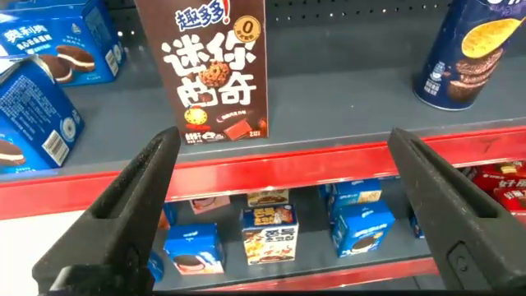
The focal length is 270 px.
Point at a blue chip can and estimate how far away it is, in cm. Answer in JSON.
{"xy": [481, 24], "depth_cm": 24.0}
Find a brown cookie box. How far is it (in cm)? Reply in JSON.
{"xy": [210, 54], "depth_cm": 21.5}
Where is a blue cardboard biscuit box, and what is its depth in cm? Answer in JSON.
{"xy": [364, 221], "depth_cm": 51.0}
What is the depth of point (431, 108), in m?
0.311
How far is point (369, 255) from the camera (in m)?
0.587
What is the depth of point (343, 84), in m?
0.345
